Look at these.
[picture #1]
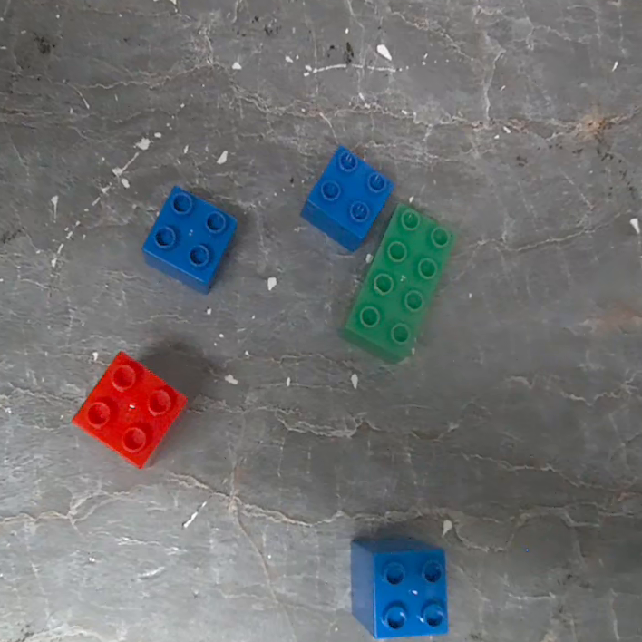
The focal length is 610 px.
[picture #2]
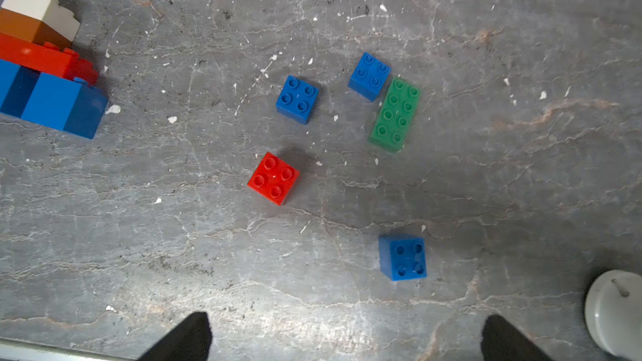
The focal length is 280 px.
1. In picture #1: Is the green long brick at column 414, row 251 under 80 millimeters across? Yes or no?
Yes
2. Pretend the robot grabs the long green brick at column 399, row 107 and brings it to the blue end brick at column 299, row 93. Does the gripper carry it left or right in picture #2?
Left
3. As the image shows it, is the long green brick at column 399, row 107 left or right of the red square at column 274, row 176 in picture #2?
Right
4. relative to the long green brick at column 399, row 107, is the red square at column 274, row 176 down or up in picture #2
Down
